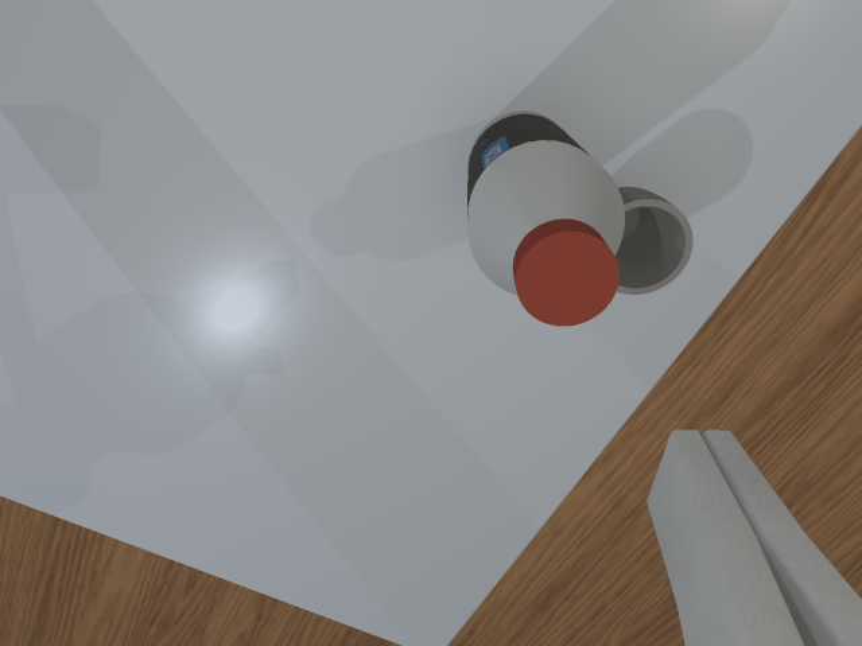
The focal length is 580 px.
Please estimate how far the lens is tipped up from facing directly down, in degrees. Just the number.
26
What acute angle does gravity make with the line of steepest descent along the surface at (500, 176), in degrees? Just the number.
23
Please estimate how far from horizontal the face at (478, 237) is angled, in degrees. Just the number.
65
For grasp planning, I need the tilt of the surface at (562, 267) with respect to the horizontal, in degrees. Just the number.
0
